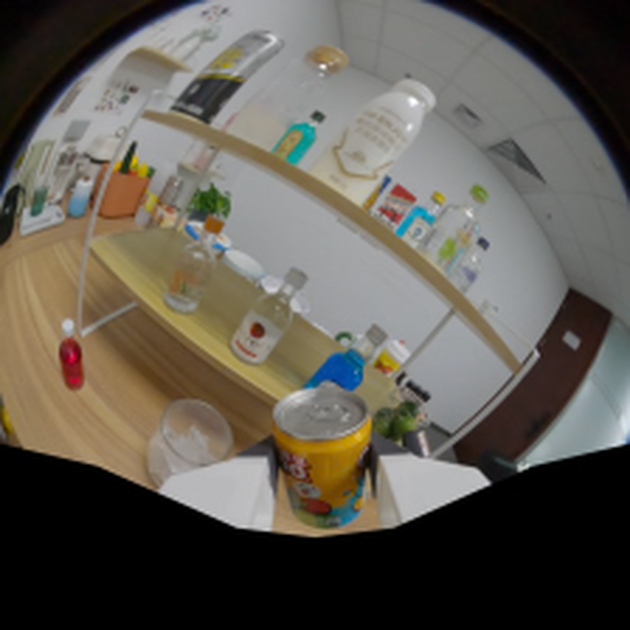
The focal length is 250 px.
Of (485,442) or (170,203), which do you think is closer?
(170,203)

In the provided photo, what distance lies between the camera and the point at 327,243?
1911mm

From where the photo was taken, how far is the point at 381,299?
2.028 metres

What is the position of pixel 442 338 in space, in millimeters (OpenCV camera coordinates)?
(1203, 209, 2092)

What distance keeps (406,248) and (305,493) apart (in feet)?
0.524

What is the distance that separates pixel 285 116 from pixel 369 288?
6.274 ft

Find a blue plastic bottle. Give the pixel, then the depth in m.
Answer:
(338, 369), 0.218 m

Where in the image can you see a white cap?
(68, 324)

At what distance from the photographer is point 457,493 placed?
0.052 m

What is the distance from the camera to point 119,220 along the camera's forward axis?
533 millimetres

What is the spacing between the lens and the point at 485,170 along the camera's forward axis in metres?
1.498

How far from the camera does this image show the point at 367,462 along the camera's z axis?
106mm

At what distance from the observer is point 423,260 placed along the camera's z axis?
15.5 cm

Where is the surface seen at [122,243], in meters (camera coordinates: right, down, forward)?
(-0.248, -0.095, 0.231)

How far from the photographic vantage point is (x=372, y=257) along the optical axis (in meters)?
1.912

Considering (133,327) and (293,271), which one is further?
(133,327)

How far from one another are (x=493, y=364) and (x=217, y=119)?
3.239 m

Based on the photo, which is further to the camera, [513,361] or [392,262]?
[392,262]

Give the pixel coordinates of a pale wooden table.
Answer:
(85, 423)

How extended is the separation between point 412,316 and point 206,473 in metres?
2.169
